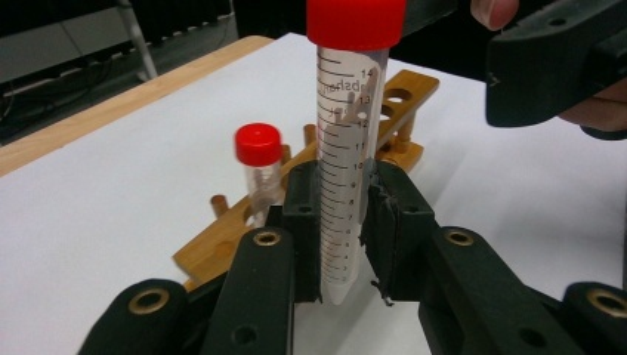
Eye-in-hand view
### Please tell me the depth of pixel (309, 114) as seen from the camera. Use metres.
0.389 m.

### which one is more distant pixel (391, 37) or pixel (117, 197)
Pixel (117, 197).

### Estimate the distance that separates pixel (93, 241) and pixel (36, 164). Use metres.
0.145 m.

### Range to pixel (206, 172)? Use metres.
0.319 m.

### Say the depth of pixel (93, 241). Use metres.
0.261 m.

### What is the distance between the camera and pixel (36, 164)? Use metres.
0.331 m.

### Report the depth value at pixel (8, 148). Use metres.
0.383 m.

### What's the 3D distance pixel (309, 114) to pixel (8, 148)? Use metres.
0.365 m.

